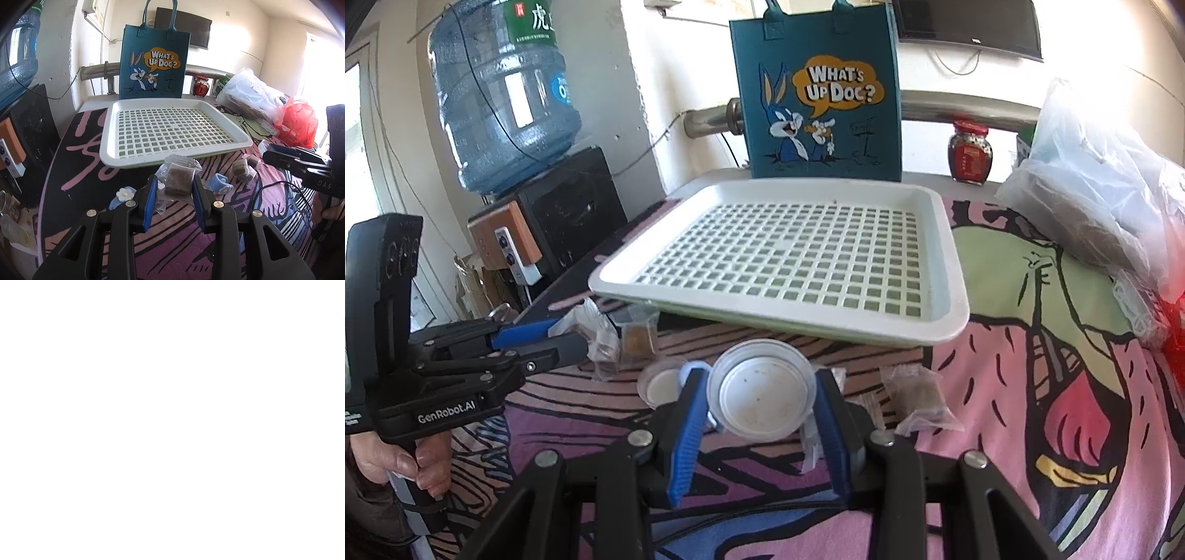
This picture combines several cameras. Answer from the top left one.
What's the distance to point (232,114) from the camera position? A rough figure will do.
49cm
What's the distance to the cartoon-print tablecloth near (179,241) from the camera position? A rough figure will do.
13cm
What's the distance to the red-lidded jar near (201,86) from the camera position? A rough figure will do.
58cm
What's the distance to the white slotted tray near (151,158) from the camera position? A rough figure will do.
19cm
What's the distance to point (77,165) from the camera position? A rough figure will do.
19cm
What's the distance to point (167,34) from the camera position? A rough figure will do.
37cm
